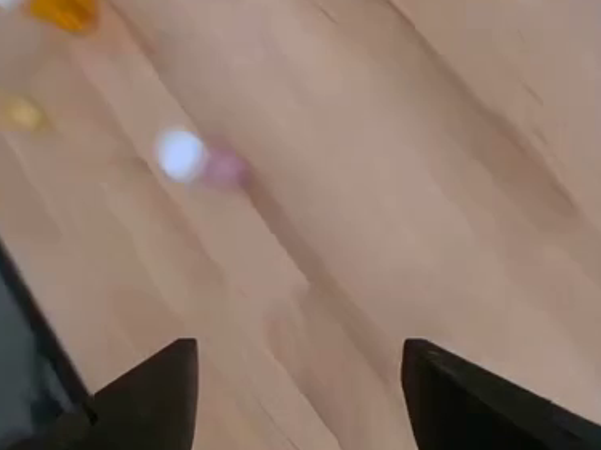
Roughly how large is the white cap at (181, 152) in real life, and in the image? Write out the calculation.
Real size ≈ 2.8 cm
Edge pixels: (181, 130), (181, 181)
Size in pixels = 181 - 130 = 51 px
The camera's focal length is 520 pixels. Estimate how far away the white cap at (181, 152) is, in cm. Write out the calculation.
Depth = focal length · real size / size in pixels = 520 · 2.8 / 51 = 28.5 cm
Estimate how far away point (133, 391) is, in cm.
7.9
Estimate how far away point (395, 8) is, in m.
0.295
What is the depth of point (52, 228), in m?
0.410
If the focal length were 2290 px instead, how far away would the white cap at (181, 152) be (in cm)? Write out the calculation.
Depth = focal length · real size / size in pixels = 2290 · 2.8 / 51 = 125.7 cm
